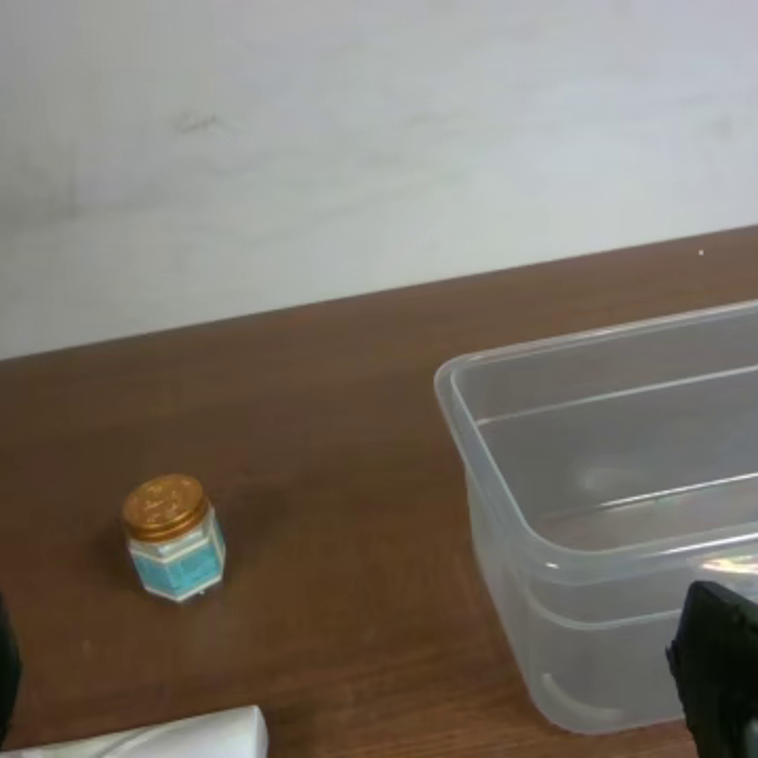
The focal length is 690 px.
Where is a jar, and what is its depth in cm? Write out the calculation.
Position in the image: (177, 554)
Opposite edges: (154, 479), (193, 594)
Apparent size = sqrt((193 - 154)**2 + (594 - 479)**2) = 121 px
Physical size ~ 5.8 cm
Depth = focal length * physical size / apparent size = 690 * 5.8 / 121 = 33.1 cm
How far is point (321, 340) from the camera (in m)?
0.556
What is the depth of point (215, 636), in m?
0.312
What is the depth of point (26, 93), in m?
0.515
